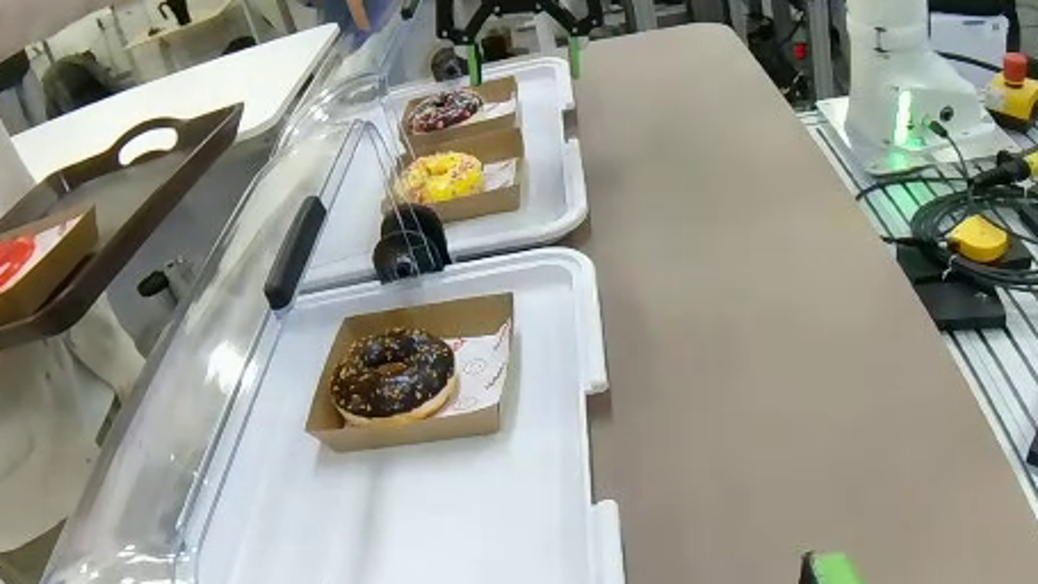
Ignore everything else; how wide is the chocolate donut @ (395, 375) (m)? Number only.
0.09
Is it the white tray @ (466, 555) or the chocolate donut @ (395, 375) that's closer to the camera?
white tray
